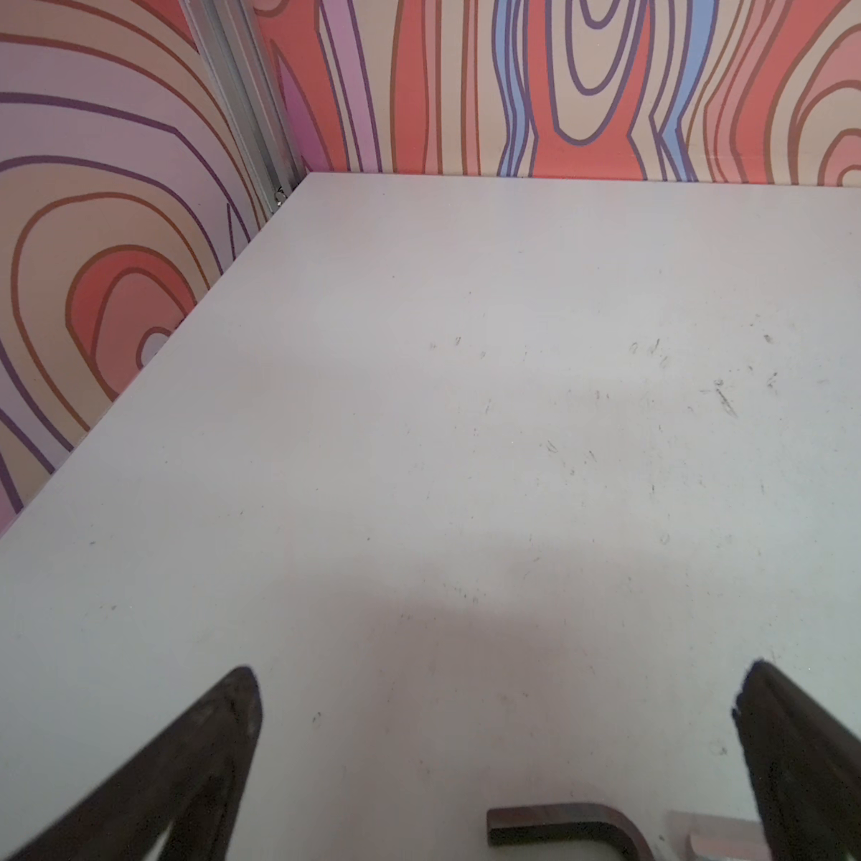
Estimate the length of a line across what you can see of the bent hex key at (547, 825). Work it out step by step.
Physical span ≈ 4.3 cm
Edge pixels: (486, 819), (643, 835)
Span in the image = √((643 − 486)² + (835 − 819)²) = 158 px
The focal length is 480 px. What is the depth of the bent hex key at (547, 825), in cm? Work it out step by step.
Distance = focal length × physical span ÷ span in the image = 480 × 4.3 ÷ 158 = 13.1 cm
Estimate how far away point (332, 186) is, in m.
0.390
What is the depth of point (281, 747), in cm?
15.3
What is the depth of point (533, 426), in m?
0.227
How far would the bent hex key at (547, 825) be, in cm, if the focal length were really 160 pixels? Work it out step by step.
Distance = focal length × physical span ÷ span in the image = 160 × 4.3 ÷ 158 = 4.4 cm
